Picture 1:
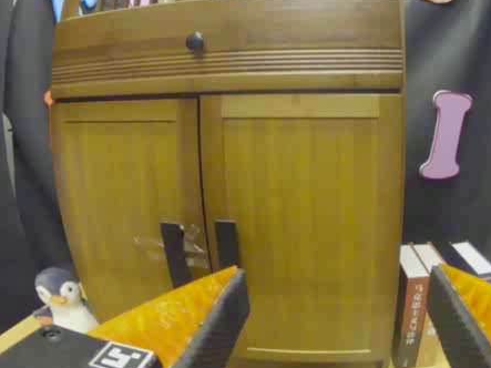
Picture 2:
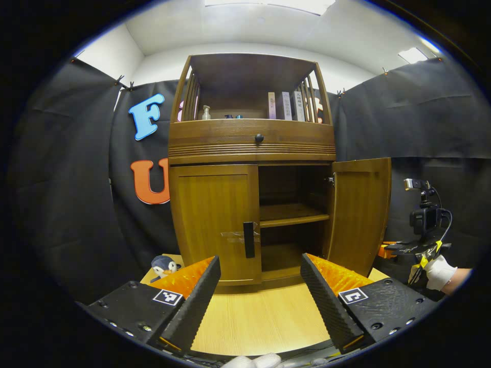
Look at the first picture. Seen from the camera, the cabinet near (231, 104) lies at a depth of 472 mm.
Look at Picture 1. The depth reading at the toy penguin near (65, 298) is 663 mm.
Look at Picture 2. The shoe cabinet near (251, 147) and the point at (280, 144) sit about 95 mm from each other.
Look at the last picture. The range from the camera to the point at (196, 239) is 470 mm.
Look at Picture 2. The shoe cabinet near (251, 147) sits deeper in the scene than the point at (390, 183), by 183 mm.
